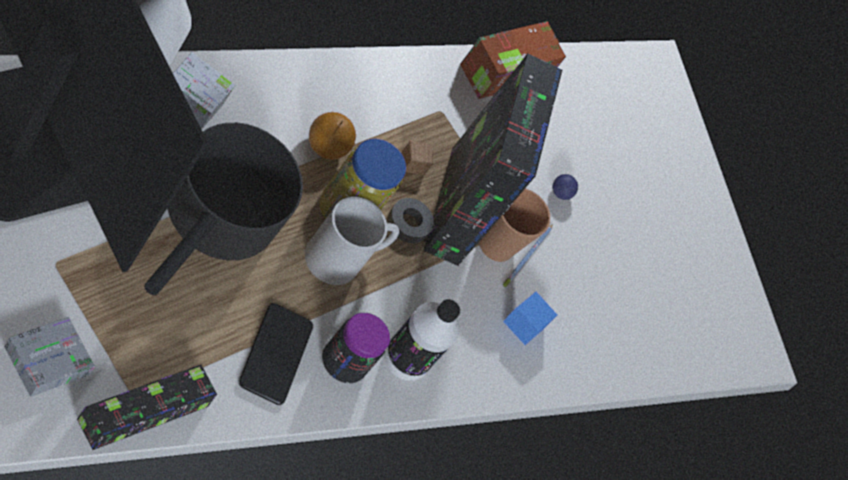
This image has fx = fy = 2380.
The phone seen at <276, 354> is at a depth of 10.7 ft.
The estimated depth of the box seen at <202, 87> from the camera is 11.0 ft.
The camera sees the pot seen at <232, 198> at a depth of 11.0 ft.
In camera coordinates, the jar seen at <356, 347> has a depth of 10.5 ft.
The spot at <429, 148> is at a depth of 11.4 ft.
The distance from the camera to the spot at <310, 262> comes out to 10.9 ft.
